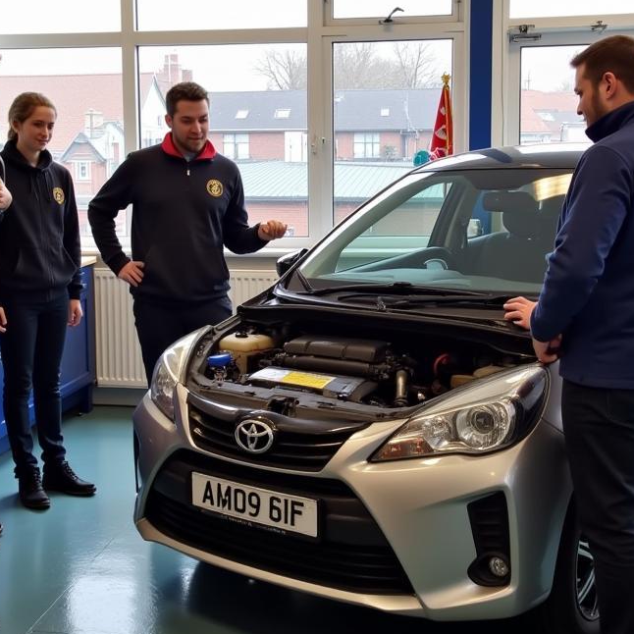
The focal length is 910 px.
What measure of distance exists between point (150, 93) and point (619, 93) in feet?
12.7

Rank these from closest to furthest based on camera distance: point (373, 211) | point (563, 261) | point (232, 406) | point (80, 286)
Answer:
1. point (563, 261)
2. point (232, 406)
3. point (373, 211)
4. point (80, 286)

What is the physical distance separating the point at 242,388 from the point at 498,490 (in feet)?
2.37

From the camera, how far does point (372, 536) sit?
2.10 m

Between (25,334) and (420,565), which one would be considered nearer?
(420,565)

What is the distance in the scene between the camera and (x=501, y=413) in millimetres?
2086

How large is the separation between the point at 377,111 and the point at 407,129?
0.21 metres

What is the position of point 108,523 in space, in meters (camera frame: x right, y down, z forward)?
(-0.77, 0.76, 3.32)

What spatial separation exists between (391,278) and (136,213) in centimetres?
118

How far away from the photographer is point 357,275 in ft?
9.56

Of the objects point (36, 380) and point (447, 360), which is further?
point (36, 380)

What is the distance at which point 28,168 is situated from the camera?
3411 mm

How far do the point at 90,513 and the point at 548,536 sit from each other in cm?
192

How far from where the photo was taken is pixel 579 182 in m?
1.99

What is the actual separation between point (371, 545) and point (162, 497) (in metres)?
0.67

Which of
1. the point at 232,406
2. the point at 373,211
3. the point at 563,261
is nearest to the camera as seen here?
the point at 563,261

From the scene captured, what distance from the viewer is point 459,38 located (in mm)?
5170

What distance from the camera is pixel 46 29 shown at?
541 centimetres

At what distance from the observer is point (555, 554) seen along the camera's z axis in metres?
2.15

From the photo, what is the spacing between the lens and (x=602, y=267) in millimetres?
1940

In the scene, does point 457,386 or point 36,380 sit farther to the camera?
point 36,380

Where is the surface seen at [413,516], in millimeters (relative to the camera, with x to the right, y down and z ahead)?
(213, 442, 2040)

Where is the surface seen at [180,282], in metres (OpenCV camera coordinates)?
(-0.51, -0.13, 3.39)
